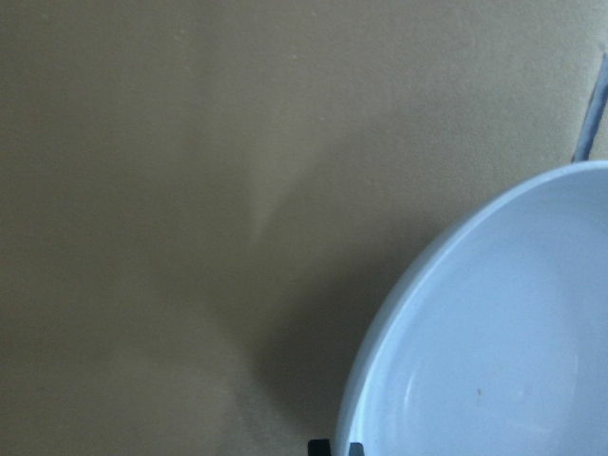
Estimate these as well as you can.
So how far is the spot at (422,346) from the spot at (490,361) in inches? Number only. 1.4
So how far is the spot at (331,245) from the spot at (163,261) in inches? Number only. 2.4
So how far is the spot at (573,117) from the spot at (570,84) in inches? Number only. 0.6
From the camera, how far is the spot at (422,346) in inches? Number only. 7.1
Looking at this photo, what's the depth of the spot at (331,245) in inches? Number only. 6.7
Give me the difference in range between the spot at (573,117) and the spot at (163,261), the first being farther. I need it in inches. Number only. 1.8
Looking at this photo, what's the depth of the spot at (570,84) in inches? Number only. 7.5
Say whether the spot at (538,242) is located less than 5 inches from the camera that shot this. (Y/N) N
